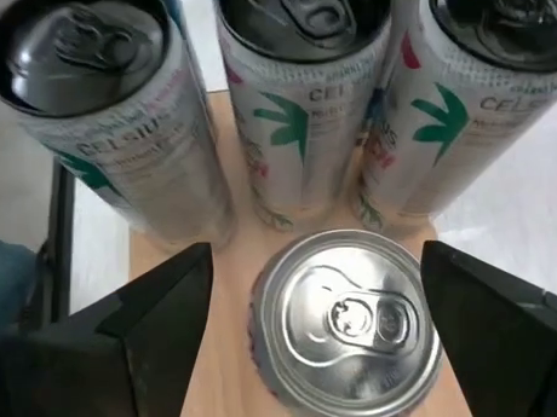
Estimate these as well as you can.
[request] Is the silver-topped can located at column 505, row 40 horizontally offset to the right of the gripper? Yes or no?
[reply] Yes.
[request] Should the robot move its gripper left or right to line up with the silver can located at column 87, row 71?
[reply] Left.
